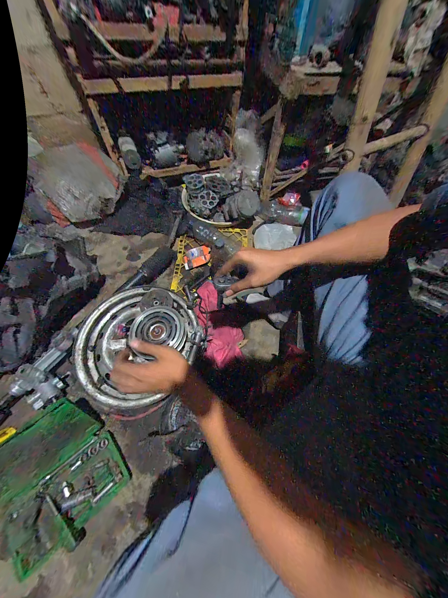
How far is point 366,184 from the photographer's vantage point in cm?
40.5

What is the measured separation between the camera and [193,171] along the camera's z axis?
96.2 centimetres

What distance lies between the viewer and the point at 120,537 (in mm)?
502

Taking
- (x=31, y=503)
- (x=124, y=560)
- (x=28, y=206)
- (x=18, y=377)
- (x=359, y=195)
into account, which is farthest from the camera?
(x=28, y=206)

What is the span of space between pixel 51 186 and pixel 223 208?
72.8 centimetres

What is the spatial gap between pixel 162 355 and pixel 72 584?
0.698 metres

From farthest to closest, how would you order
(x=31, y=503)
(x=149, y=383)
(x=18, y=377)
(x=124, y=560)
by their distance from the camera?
(x=18, y=377), (x=31, y=503), (x=149, y=383), (x=124, y=560)

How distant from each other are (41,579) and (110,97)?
1414mm

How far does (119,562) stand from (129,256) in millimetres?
901

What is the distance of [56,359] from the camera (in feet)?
2.008

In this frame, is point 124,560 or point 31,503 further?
point 31,503

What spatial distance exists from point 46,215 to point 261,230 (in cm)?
96.4

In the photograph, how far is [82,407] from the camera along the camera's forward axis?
1.979 ft

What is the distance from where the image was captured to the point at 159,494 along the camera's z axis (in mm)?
549

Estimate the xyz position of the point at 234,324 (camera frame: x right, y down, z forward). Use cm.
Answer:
(4.4, 10.3, 76.9)

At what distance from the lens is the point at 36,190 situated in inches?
31.03

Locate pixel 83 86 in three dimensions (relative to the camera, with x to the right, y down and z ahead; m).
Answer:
(-0.465, -0.701, 0.637)

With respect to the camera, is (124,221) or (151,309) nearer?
(151,309)

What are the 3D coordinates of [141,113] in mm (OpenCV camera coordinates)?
(-321, -716, 745)

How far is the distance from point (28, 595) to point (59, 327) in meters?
0.649

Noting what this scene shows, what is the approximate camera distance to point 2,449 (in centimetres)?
49.7

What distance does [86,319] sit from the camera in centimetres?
58.9

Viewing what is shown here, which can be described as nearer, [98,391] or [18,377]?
[98,391]
